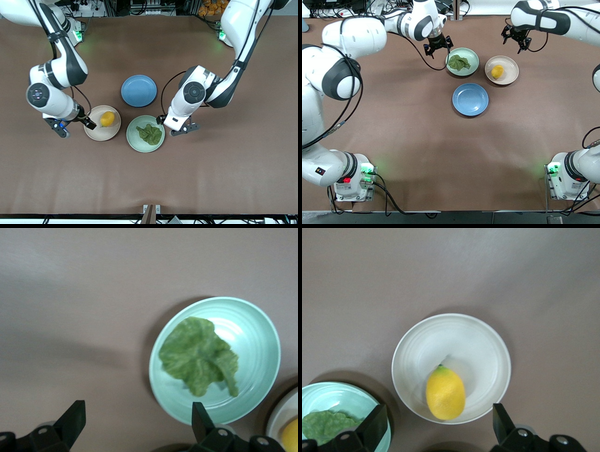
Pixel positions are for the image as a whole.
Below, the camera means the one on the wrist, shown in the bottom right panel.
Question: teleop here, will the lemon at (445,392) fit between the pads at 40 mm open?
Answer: No.

